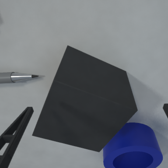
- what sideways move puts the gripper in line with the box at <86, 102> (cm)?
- Left by 1.2 cm.
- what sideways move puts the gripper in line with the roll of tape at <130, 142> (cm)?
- Right by 5.4 cm.
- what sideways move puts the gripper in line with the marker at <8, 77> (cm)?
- Left by 12.1 cm.
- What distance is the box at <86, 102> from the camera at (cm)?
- ~14.5 cm.
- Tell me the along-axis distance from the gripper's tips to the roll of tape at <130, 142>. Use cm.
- ~6.0 cm.
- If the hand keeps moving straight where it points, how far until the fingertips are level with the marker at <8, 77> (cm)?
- ~8.6 cm.
